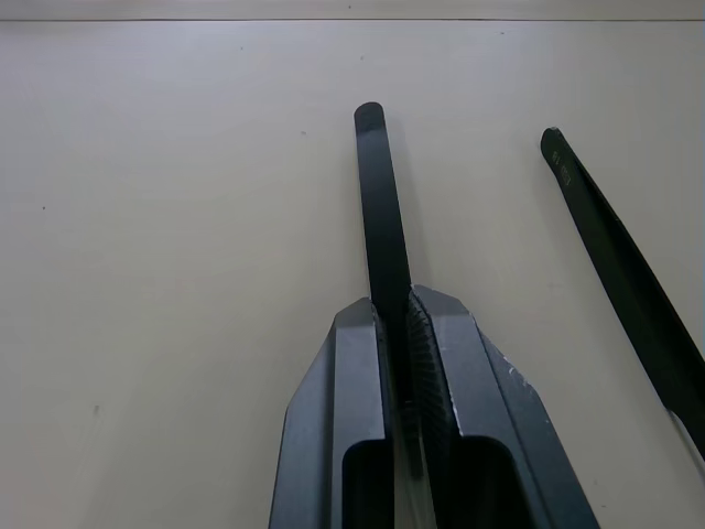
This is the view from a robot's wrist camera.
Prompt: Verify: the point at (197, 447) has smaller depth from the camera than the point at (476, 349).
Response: No.

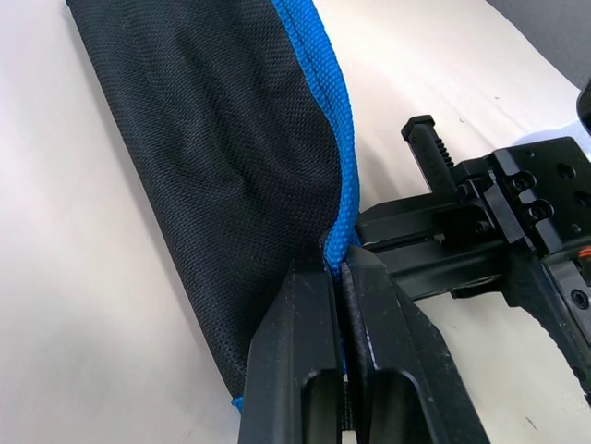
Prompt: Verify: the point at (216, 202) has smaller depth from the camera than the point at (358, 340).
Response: No.

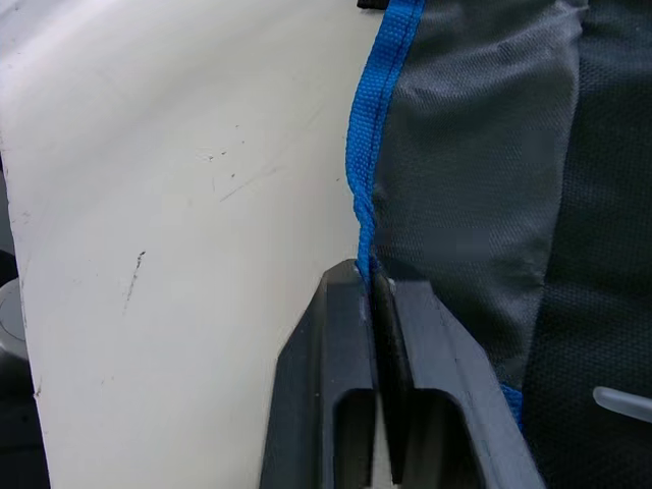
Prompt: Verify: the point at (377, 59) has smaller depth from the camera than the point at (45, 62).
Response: Yes.

